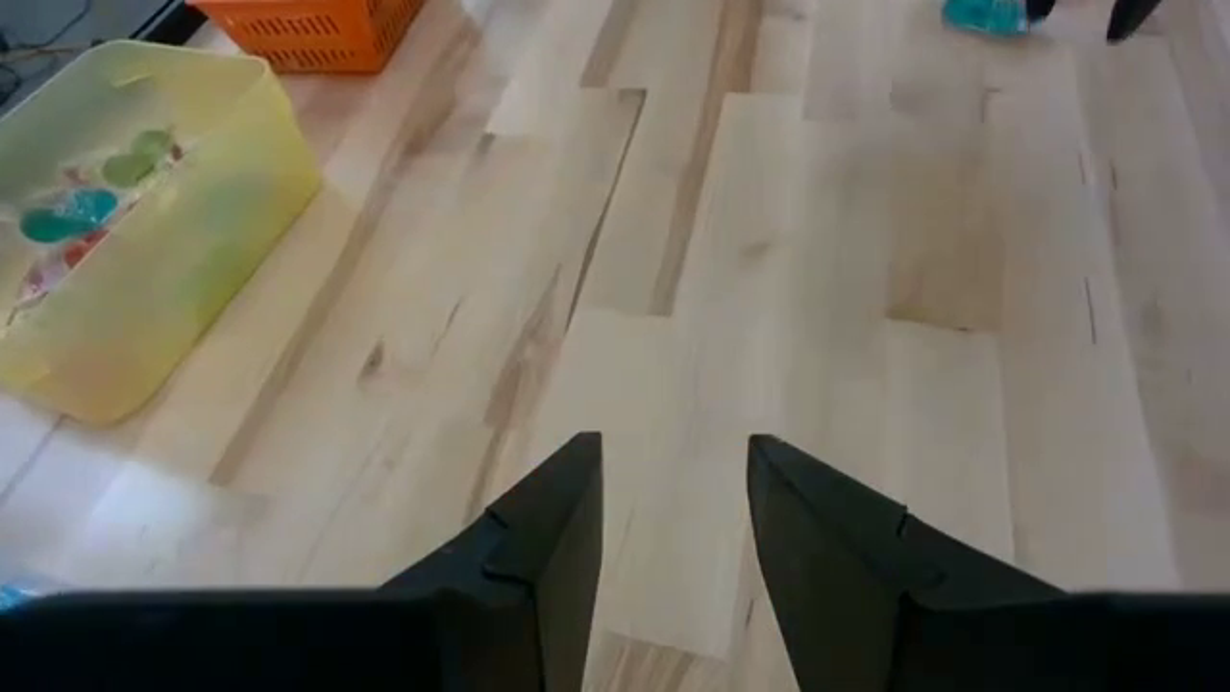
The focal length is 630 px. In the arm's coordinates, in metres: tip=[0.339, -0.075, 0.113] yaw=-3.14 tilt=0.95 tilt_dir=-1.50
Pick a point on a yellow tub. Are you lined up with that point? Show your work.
Yellow tub: pixel (97, 346)
Where the gripper would land if lowered vertically: (684, 610)
Offset right in the picture ≈ -0.235 m
Offset up in the picture ≈ 0.099 m
Picture right, in the arm's axes = (cos(yaw), sin(yaw)) = (cos(-3.14), sin(-3.14)) = (-1.000, -0.002)
Picture up, in the arm's axes = (-sin(yaw), cos(yaw)) = (0.002, -1.000)
Move = offset right × picture right + offset up × picture up = -0.235 × (-1.000, -0.002) + 0.099 × (0.002, -1.000) = (0.235, -0.099) m
Target = tip + move = (0.339, -0.075) + (0.235, -0.099) = (0.574, -0.174) m
Distance to move = √(0.235² + (-0.099)²) = 0.255 m
Lined up (within 0.02 m)? 0.255 ≥ 0.02, so no
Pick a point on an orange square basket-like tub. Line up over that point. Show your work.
Orange square basket-like tub: pixel (310, 35)
Where the gripper would land if lowered vertically: (684, 610)
Offset right in the picture ≈ -0.208 m
Offset up in the picture ≈ 0.325 m
Picture right, in the arm's axes = (cos(yaw), sin(yaw)) = (cos(-3.14), sin(-3.14)) = (-1.000, -0.002)
Picture up, in the arm's axes = (-sin(yaw), cos(yaw)) = (0.002, -1.000)
Move = offset right × picture right + offset up × picture up = -0.208 × (-1.000, -0.002) + 0.325 × (0.002, -1.000) = (0.209, -0.325) m
Target = tip + move = (0.339, -0.075) + (0.209, -0.325) = (0.548, -0.400) m
Distance to move = √(0.209² + (-0.325)²) = 0.386 m
Already lined up (within 0.02 m)? 0.386 ≥ 0.02, so no
